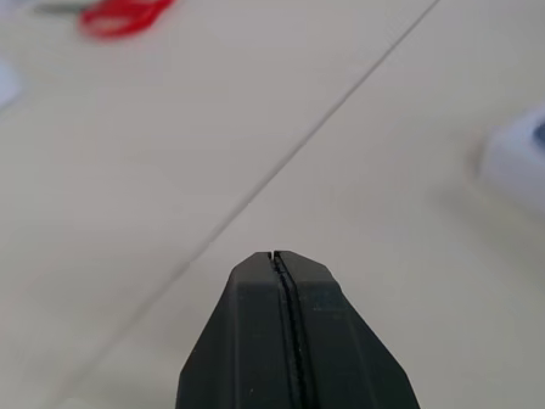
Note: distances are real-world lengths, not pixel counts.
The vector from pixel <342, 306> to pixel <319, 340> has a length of 0.008 metres.
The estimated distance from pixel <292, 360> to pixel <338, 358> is 0.006 metres.
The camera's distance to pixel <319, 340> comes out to 0.065 metres.
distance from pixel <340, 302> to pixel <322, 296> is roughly 0.003 metres
